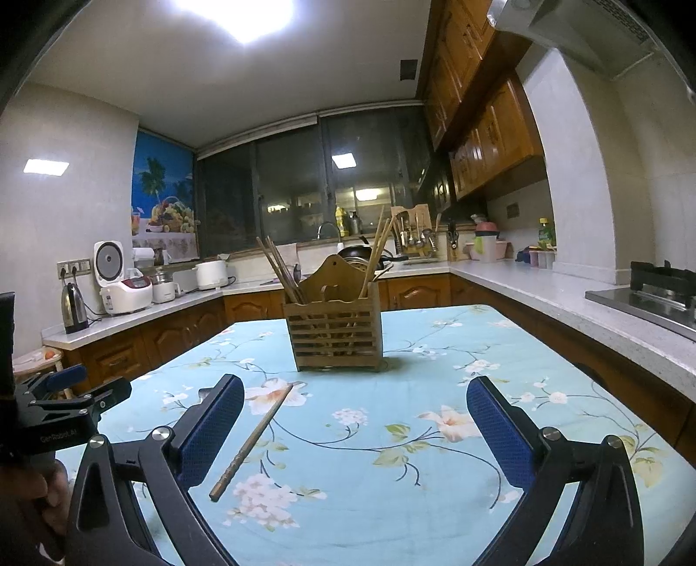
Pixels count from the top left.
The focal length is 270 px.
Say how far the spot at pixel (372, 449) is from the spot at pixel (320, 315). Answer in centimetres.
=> 21.7
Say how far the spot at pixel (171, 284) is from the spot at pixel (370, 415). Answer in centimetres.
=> 153.2
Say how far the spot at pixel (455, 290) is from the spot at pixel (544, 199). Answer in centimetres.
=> 68.9
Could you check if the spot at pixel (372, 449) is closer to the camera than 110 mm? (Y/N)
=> N
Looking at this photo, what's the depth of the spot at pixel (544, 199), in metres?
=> 1.023
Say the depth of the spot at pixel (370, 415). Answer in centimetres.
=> 27.7
